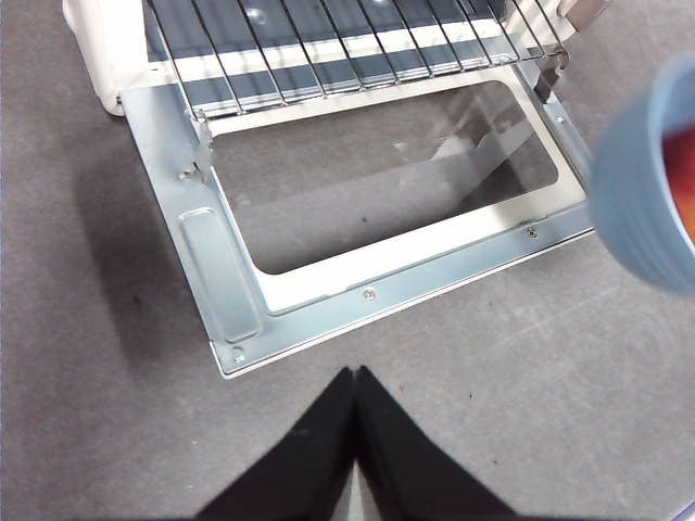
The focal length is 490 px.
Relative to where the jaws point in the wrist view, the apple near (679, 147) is 35 millimetres up.
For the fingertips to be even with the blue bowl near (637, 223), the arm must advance 136 millimetres.
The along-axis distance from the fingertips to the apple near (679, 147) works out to 171 millimetres.
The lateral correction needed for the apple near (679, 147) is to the right.
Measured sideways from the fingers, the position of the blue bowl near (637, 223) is 141 millimetres to the right.
